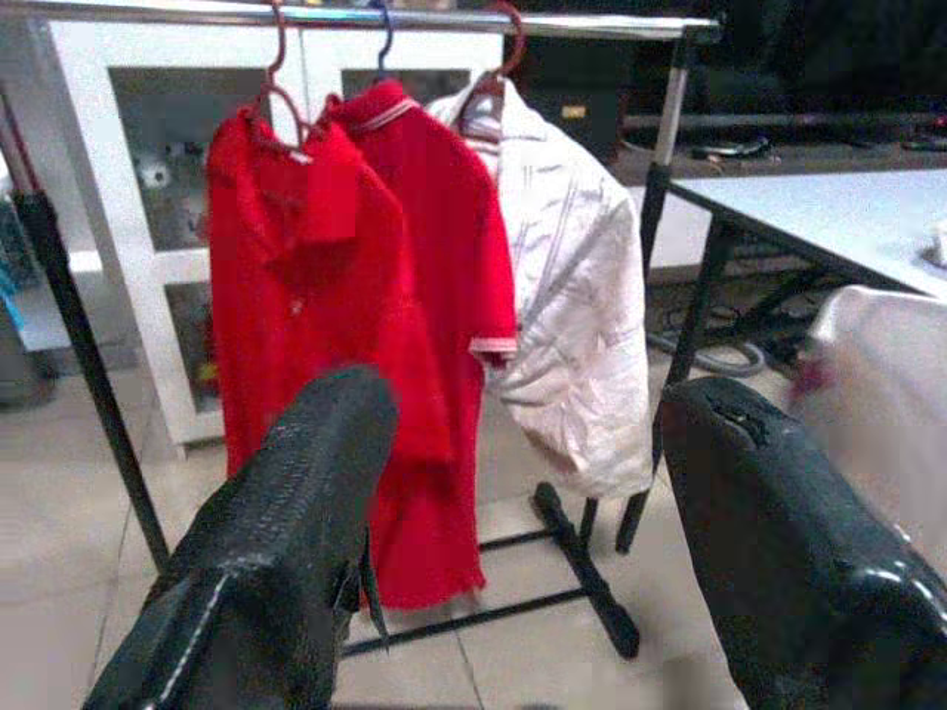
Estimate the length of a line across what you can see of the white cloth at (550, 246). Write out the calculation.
Actual span ≈ 47.2 cm
Edges: (517, 93), (604, 496)
Span in pixels = √((604 - 517)² + (496 - 93)²) = 412 px
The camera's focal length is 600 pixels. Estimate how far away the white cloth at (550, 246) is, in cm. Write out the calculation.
Depth = focal length × actual span / span in pixels = 600 × 47.2 / 412 = 68.7 cm
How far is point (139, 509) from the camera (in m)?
0.768
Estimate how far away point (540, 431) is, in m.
0.738
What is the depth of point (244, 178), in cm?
57.8
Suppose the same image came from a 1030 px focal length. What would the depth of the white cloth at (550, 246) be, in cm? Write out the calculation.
Depth = focal length × actual span / span in pixels = 1030 × 47.2 / 412 = 118.0 cm
